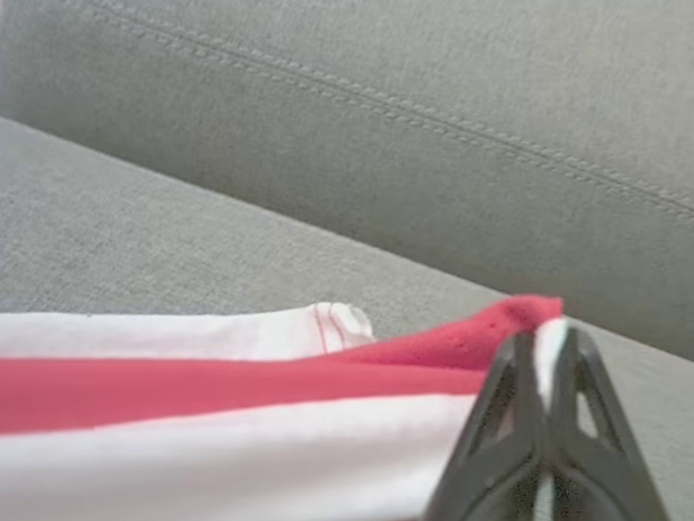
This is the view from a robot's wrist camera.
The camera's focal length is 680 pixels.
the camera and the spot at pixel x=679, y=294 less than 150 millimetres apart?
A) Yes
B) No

B

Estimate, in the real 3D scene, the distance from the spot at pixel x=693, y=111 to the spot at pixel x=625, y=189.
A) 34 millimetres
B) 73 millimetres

B

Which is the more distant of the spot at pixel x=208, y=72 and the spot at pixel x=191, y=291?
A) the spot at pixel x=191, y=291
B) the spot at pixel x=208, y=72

B

